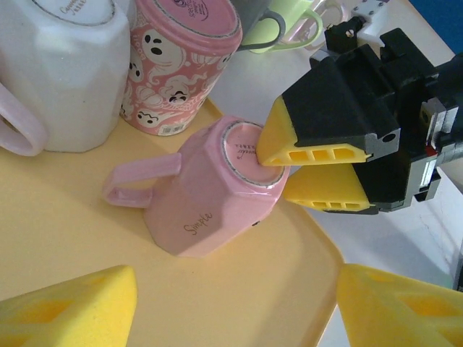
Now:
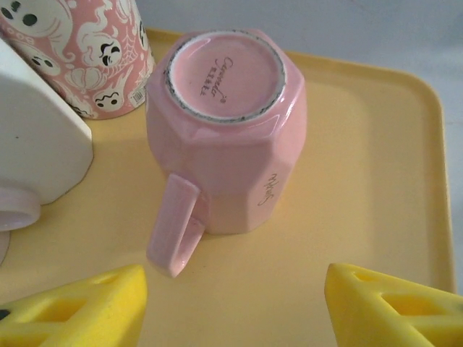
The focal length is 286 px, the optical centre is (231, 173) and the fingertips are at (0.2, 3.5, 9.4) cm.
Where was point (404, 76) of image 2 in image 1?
[336, 251]
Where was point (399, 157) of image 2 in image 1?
[300, 302]
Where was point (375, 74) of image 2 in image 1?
[320, 235]
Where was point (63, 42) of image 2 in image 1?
[160, 73]
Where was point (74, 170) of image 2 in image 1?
[85, 142]
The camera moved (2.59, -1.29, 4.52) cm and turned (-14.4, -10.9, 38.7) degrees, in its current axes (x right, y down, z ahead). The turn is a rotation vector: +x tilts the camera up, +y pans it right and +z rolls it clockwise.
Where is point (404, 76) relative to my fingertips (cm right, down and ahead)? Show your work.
Match in image 1: (336, 251)
Lens distortion: small
With the camera's turn undone = (336, 251) rotated by (14.4, 10.9, -38.7) degrees = (404, 78)
Shift in y = 78 − 76 = 2 px, too small to triangulate
Depth ≈ 24.0 cm
Right of the camera ≈ 14.7 cm
Down from the camera ≈ -8.2 cm
From the fingertips = (right, down, depth) − fingertips = (14.7, -8.2, 24.0) − (0.2, 3.5, 9.4) = (14.5, -11.7, 14.6) cm
Between the fingers? no
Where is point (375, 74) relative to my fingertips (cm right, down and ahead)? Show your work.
Match in image 1: (320, 235)
Lens distortion: small
With the camera's turn undone = (320, 235) rotated by (14.4, 10.9, -38.7) degrees = (378, 75)
Shift in x = 378 − 375 = 3 px, too small to triangulate
Depth ≈ 24.4 cm
Right of the camera = (x − centre x) × depth / focal length = (375 − 231) × 24.4 / 286 = 12.3 cm
Down from the camera = (y − centre y) × depth / focal length = (74 − 173) × 24.4 / 286 = -8.4 cm
From the fingertips = (right, down, depth) − fingertips = (12.3, -8.4, 24.4) − (0.2, 3.5, 9.4) = (12.1, -11.9, 15.0) cm
Between the fingers? no
